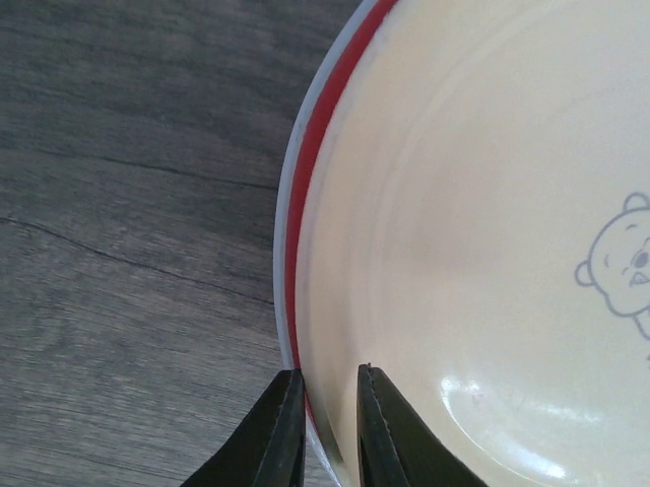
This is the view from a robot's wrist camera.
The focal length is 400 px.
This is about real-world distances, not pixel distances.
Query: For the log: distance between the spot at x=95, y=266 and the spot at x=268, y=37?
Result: 3.8 inches.
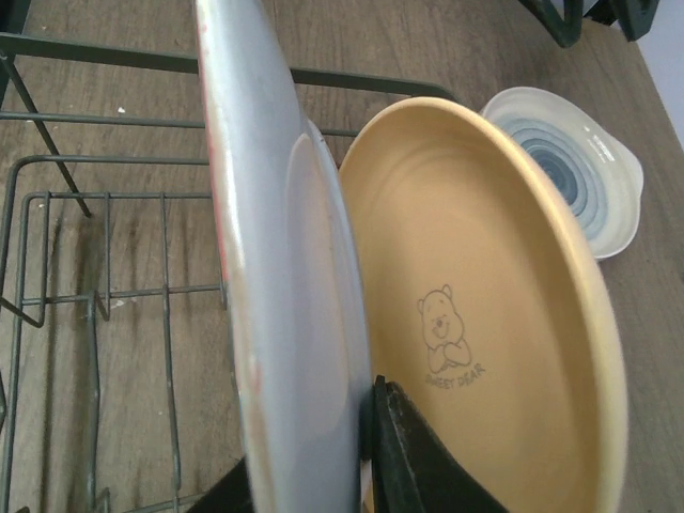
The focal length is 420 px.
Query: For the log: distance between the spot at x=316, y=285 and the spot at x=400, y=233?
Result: 5.4 inches.
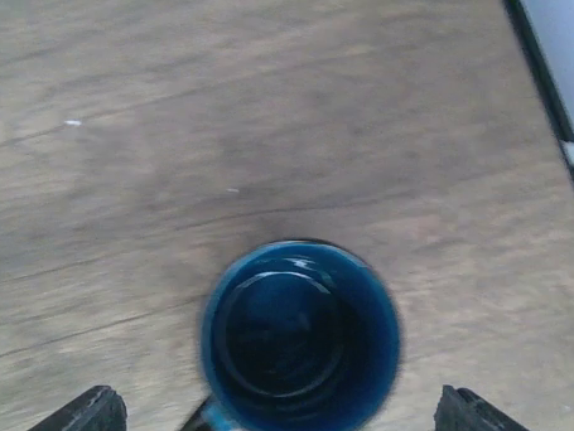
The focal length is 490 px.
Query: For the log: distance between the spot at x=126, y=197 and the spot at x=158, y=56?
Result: 3.7 inches.
